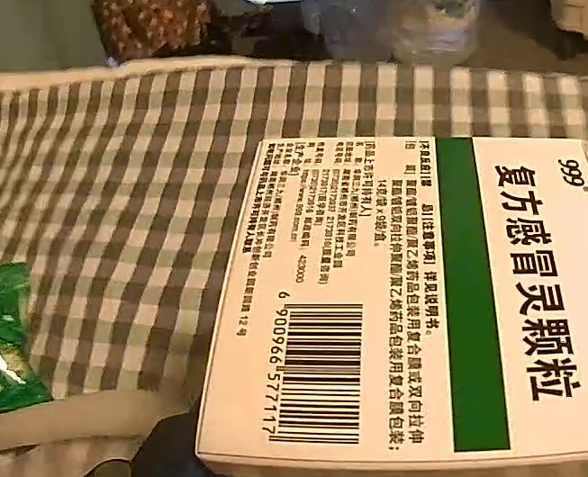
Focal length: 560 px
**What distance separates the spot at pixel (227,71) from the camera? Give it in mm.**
311 millimeters from the camera.

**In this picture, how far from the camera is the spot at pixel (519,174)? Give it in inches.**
The depth is 4.5 inches.

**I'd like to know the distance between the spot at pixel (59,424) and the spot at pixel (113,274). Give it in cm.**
Close to 7.7 centimeters.

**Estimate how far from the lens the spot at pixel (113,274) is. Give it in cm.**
Somewhere near 24.8 centimeters.

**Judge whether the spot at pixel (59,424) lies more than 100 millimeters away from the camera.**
yes

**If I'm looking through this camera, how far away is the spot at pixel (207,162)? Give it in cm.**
About 28.0 centimeters.

